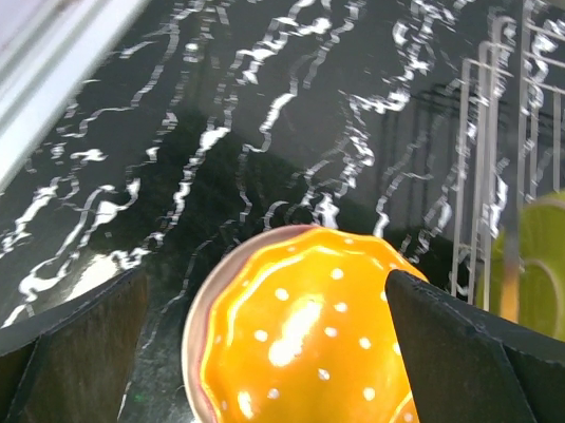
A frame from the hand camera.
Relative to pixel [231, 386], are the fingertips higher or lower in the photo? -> higher
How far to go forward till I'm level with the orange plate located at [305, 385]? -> about 3.3 cm
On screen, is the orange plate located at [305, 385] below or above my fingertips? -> below
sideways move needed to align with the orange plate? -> 2.6 cm right
